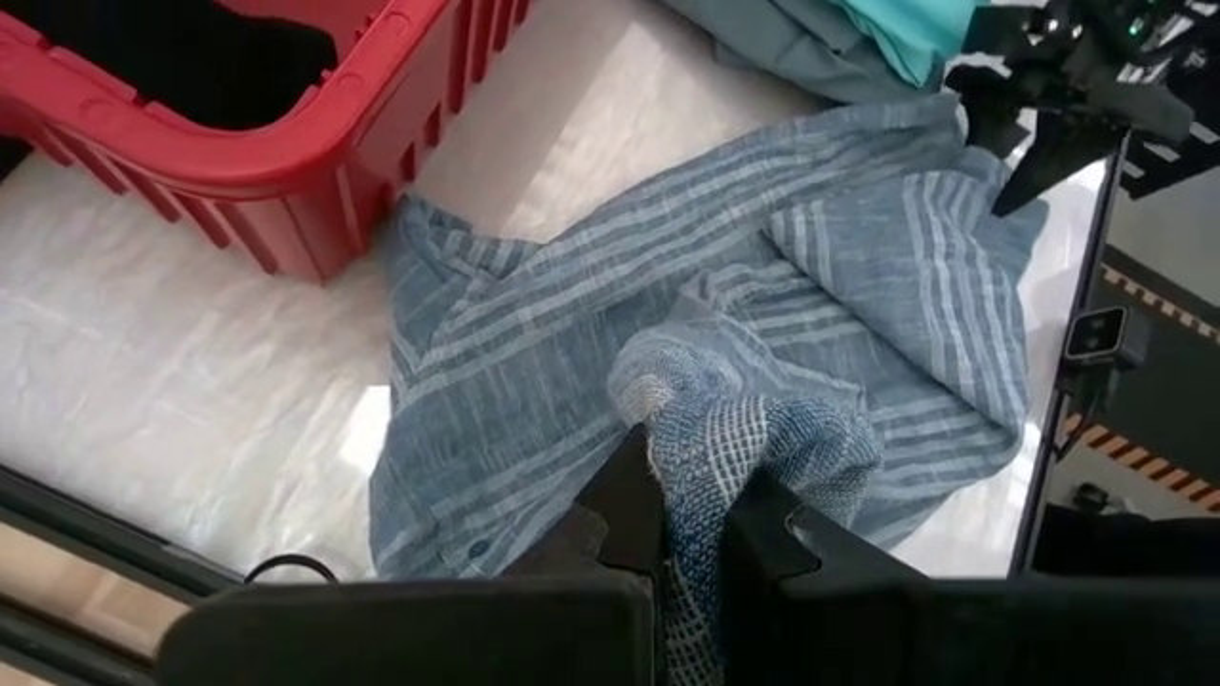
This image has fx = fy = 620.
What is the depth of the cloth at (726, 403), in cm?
42.3
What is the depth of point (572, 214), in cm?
45.4
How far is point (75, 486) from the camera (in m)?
0.346
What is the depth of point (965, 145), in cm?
50.2
